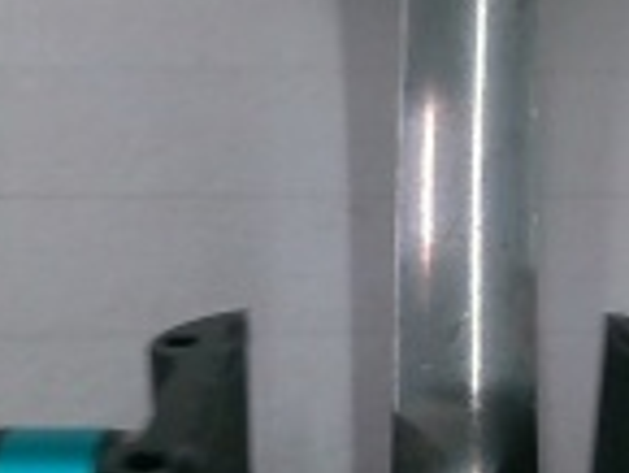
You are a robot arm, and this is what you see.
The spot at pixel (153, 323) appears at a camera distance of 0.121m.
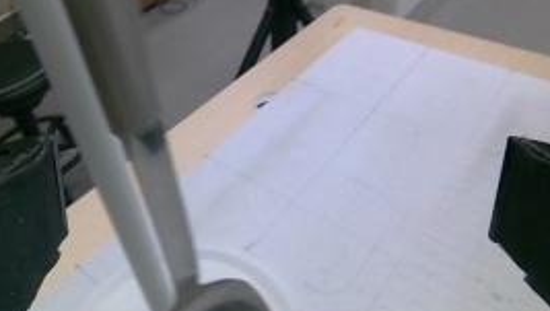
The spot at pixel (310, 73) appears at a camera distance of 0.689m.
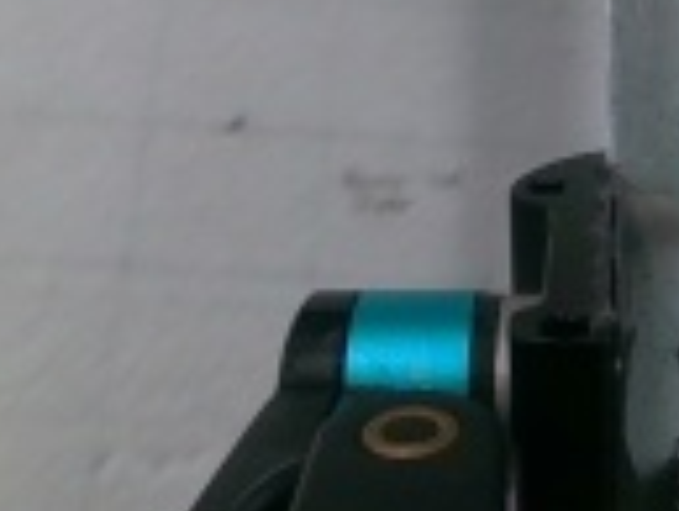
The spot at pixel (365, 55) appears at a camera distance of 0.157m.
